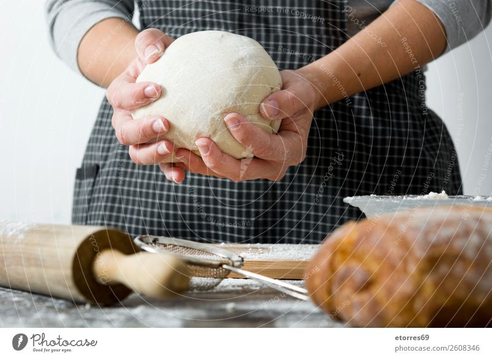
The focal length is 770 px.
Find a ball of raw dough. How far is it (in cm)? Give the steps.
Position in the image: (211, 88)
Endpoints: (133, 117), (275, 65)
Apparent size = √((275 - 133)² + (117 - 65)²) = 151 px
Physical size ≈ 15.1 cm
Depth = focal length × physical size / apparent size = 770 × 15.1 / 151 = 77.0 cm
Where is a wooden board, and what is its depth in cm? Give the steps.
Position in the image: (274, 258)
Endpoints: (218, 245), (309, 261)
Apparent size = √((309 - 218)² + (261 - 245)²) = 92 px
Physical size ≈ 9.5 cm
Depth = focal length × physical size / apparent size = 770 × 9.5 / 92 = 79.5 cm
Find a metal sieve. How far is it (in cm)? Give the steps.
Position in the image: (211, 262)
Endpoints: (135, 238), (307, 297)
Apparent size = √((307 - 135)² + (297 - 238)²) = 182 px
Physical size ≈ 15.9 cm
Depth = focal length × physical size / apparent size = 770 × 15.9 / 182 = 67.3 cm
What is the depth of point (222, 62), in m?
0.77
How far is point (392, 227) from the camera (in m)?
0.53
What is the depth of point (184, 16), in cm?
98.1
